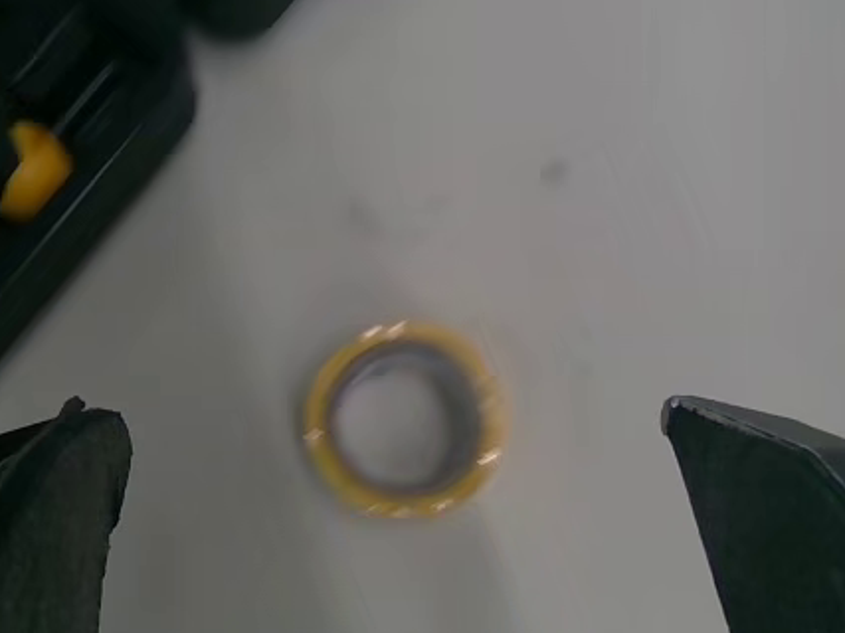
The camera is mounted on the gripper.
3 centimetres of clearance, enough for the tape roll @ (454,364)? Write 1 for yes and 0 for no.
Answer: 0
